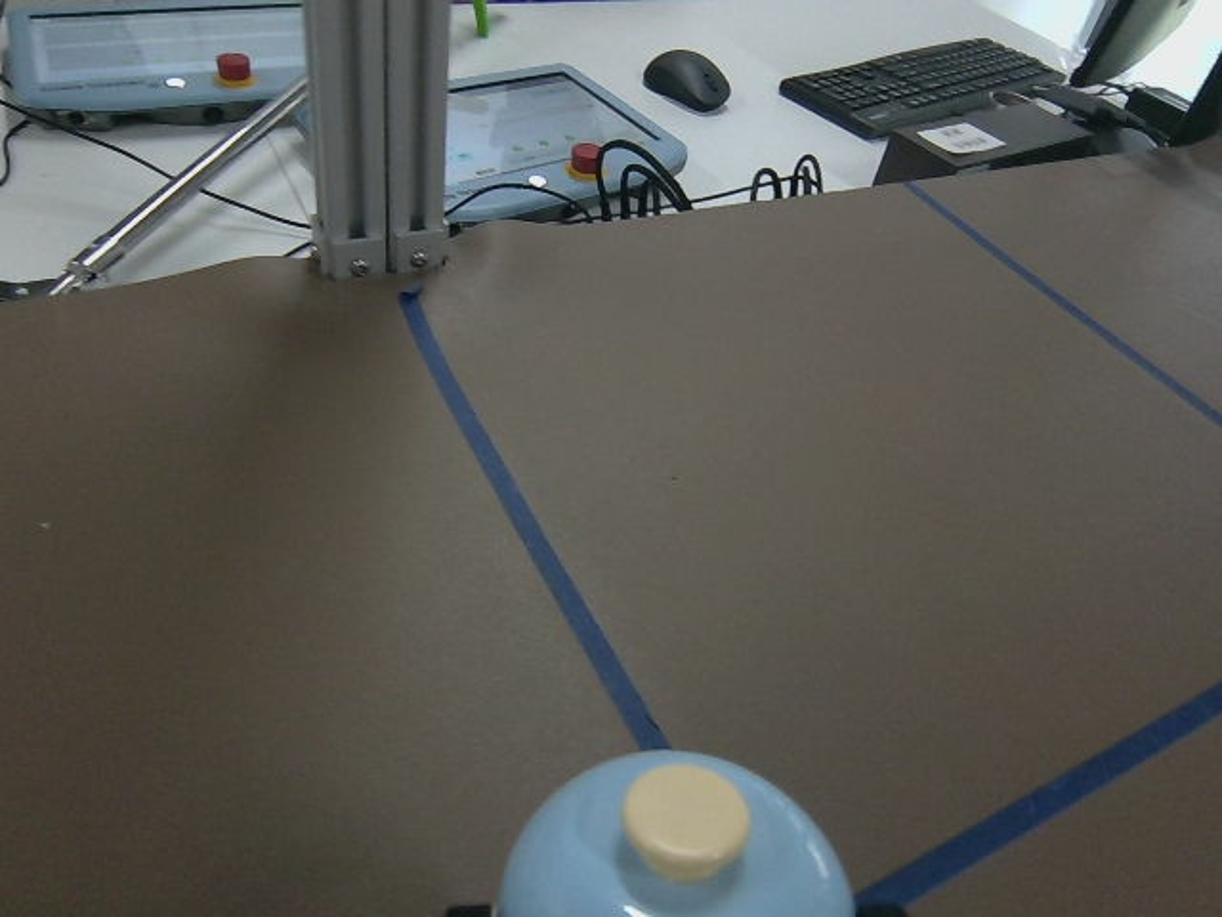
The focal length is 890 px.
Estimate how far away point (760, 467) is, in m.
0.34
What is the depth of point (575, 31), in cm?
91.5
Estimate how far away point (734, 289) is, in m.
0.44
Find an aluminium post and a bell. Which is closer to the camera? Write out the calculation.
Aluminium post: pixel (377, 136), depth ≈ 38.9 cm
Bell: pixel (673, 860), depth ≈ 14.2 cm
Comparison: 14.2 < 38.9
Answer: bell
